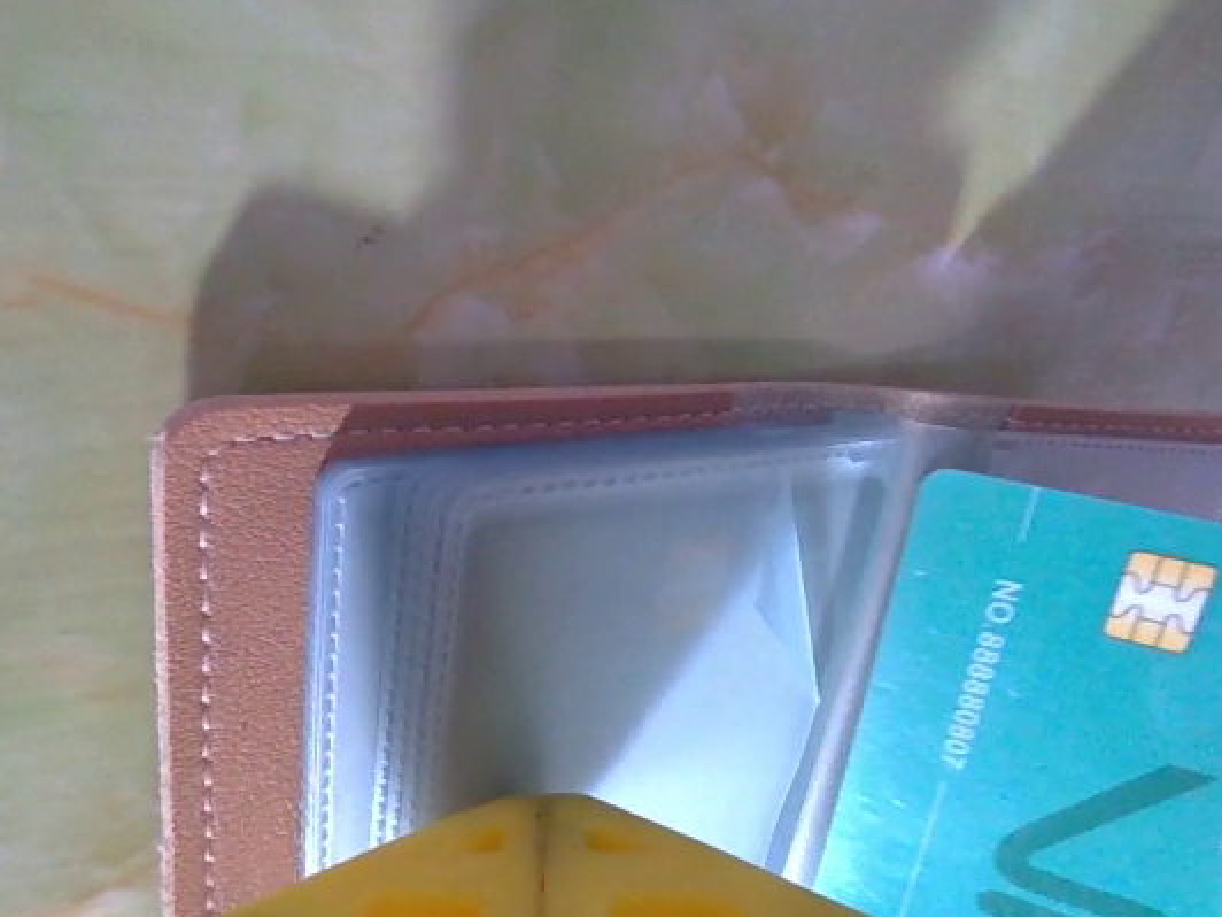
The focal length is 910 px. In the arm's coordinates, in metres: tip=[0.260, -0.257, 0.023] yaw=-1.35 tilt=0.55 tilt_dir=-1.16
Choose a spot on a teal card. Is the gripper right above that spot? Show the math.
Teal card: at (1050, 738)
Spot straight below the gripper: (543, 787)
Error right in the picture ~ 0.056 m
Error up in the picture ~ -0.001 m
Picture right, in the arm's axes = (cos(yaw), sin(yaw)) = (cos(-1.35), sin(-1.35)) = (0.219, -0.976)
Picture up, in the arm's axes = (-sin(yaw), cos(yaw)) = (0.976, 0.219)
Move = error right * picture right + error up * picture up = 0.056 * (0.219, -0.976) + (-0.001) * (0.976, 0.219) = (0.011, -0.055) m
Goal = tip + move = (0.260, -0.257) + (0.011, -0.055) = (0.271, -0.312) m
Distance to move = sqrt(0.011**2 + (-0.055)**2) = 0.056 m
Lined up (within 0.02 m)? 0.056 >= 0.02, so no
